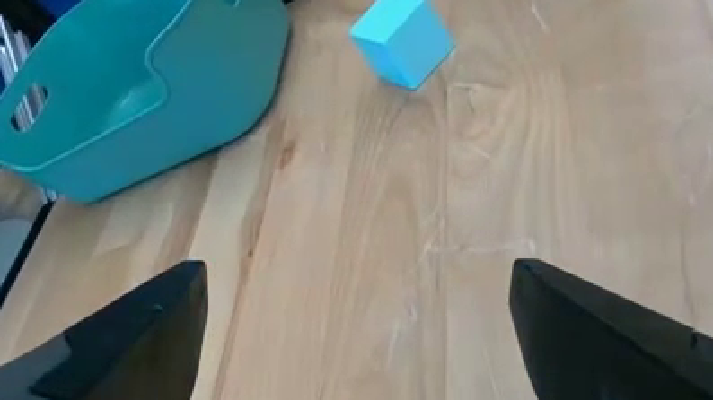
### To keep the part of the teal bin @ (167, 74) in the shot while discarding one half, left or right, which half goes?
right

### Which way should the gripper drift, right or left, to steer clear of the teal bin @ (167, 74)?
right

